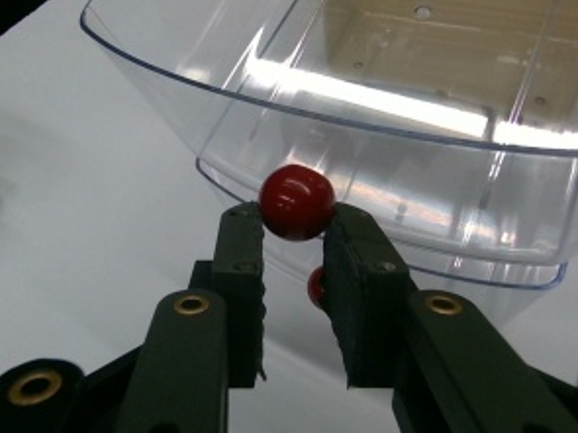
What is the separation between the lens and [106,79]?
11.93 inches

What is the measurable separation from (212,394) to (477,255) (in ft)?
0.544

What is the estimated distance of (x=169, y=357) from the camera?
0.057m

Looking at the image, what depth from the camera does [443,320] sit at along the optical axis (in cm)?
6.9

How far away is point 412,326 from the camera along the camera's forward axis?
7.2cm

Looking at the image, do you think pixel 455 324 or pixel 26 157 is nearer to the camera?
pixel 455 324

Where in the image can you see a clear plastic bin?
[390, 95]

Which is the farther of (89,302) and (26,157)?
(26,157)

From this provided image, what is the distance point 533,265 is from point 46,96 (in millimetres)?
321

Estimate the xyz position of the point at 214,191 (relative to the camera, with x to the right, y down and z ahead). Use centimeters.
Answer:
(-4.0, -1.4, 22.8)

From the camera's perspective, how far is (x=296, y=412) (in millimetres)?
161

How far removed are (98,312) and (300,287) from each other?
9.5 centimetres

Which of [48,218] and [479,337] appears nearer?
[479,337]

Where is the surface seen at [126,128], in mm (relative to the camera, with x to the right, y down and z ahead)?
(-105, -57, 268)

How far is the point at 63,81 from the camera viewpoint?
1.011 feet

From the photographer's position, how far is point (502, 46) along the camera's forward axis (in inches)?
9.81

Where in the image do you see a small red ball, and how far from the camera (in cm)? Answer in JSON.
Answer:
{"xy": [294, 200], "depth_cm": 9.5}

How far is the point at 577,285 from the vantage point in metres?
0.179
